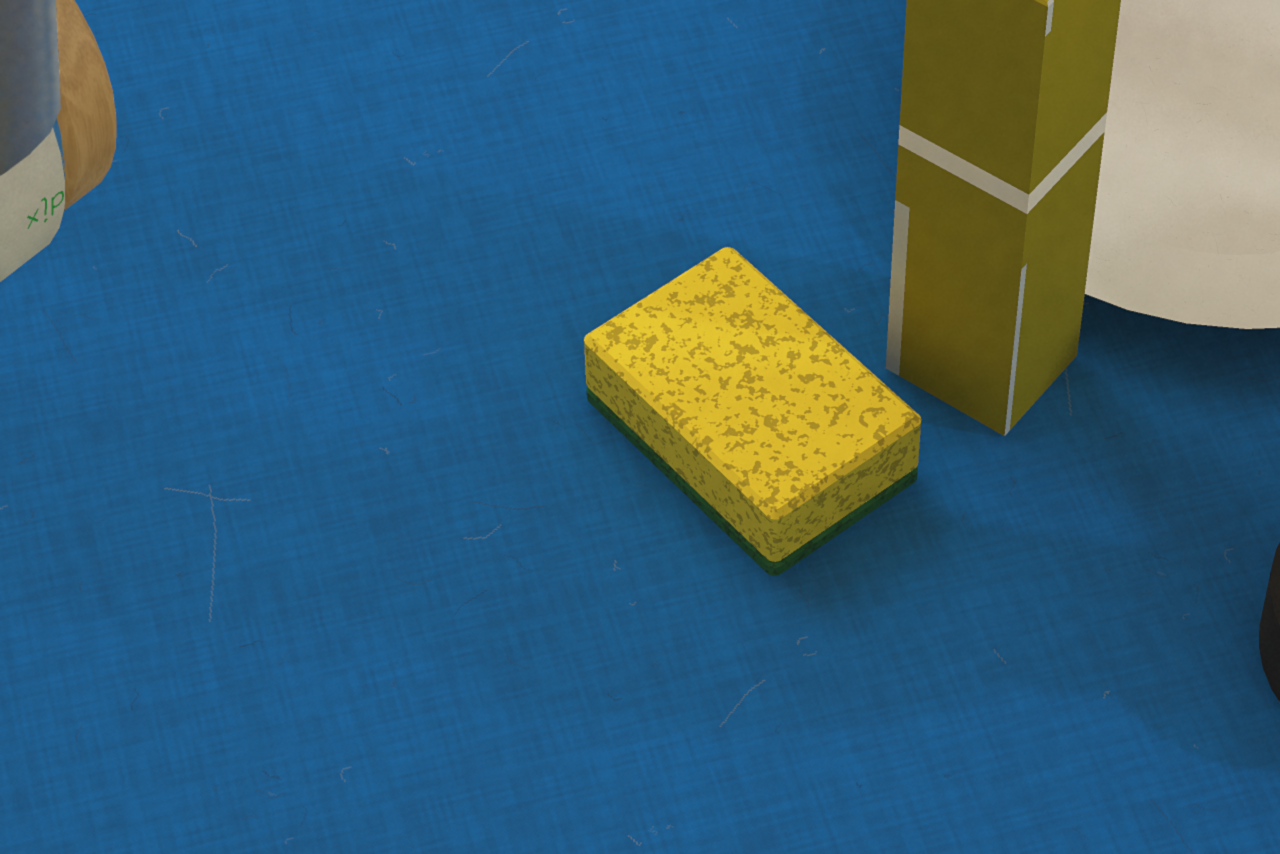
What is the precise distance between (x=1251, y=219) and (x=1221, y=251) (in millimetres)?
17

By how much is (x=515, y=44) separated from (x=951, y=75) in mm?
239

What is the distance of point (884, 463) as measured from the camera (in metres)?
1.02

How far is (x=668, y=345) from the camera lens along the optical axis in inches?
40.82

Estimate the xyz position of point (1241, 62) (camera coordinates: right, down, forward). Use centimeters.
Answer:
(19.4, -11.8, 113.9)

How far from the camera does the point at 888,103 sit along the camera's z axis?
1.14 metres

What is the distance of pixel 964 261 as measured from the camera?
100.6cm

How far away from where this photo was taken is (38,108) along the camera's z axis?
58.4cm

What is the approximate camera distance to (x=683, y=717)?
39.07 inches

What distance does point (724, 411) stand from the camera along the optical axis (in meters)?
1.02

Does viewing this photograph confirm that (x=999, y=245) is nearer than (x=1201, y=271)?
Yes

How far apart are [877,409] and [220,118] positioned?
0.25 m

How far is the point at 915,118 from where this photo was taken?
97.7cm

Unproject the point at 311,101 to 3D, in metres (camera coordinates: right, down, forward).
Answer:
(-0.106, -0.105, 1.142)

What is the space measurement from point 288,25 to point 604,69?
106 millimetres

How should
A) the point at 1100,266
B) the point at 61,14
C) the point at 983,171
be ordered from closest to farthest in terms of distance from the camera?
the point at 61,14 → the point at 983,171 → the point at 1100,266

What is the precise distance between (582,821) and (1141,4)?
357 millimetres

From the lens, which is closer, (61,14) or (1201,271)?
(61,14)

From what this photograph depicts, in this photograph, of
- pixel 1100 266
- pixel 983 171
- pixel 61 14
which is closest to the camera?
pixel 61 14

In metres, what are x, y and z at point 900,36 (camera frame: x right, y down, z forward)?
(0.085, -0.128, 1.155)

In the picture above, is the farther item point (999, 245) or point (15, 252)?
point (999, 245)

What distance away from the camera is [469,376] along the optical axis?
1070 millimetres

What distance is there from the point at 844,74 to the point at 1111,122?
0.09 m
